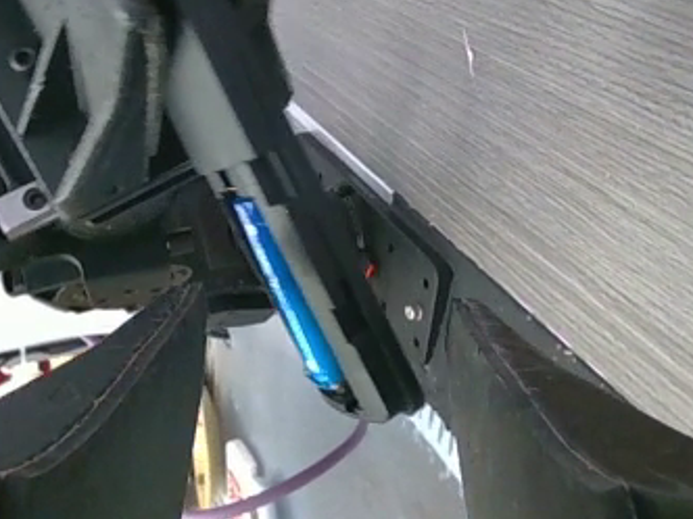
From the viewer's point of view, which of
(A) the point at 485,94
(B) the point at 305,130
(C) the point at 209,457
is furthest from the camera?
(C) the point at 209,457

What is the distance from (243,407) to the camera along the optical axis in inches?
32.98

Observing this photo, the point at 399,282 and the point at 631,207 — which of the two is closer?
the point at 631,207

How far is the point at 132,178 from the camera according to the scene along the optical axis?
18.3 centimetres

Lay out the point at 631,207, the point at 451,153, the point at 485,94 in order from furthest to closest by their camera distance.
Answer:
the point at 451,153
the point at 485,94
the point at 631,207

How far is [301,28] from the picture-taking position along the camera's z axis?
562 millimetres

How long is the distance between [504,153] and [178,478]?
0.925 feet

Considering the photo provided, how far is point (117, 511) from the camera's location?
94mm

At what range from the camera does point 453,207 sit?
426 millimetres

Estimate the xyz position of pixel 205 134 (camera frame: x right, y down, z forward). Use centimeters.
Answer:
(-2.6, -2.3, 14.9)

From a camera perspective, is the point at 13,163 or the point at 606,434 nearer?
the point at 606,434

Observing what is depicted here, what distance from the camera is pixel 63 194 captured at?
6.90 inches

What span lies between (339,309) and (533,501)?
0.214 ft

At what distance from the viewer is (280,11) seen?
1.941 ft

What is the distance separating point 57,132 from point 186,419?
0.09m

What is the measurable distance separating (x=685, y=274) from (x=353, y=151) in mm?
266

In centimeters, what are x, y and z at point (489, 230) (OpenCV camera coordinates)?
(7.0, -1.5, 40.2)

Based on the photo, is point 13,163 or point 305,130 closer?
point 13,163

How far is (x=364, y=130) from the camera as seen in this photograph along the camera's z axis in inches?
19.78

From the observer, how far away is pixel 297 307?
0.16 meters

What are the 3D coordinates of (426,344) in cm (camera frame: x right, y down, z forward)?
(4.4, 4.7, 45.8)

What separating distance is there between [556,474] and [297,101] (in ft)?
1.75

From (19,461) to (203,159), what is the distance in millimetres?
90
